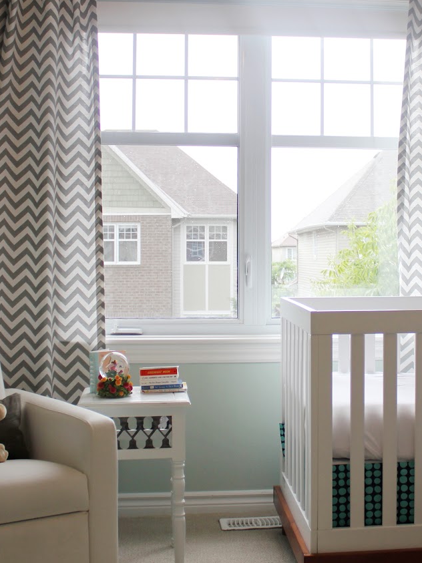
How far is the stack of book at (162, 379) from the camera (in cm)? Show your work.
Endpoints: (139, 383), (183, 381)
True span: about 15.2 cm
Apparent span = sqrt((183 - 139)^2 + (383 - 381)^2) = 44 px
Focal length: about 690 px
Depth = focal length * true span / apparent span = 690 * 15.2 / 44 = 238.4 cm
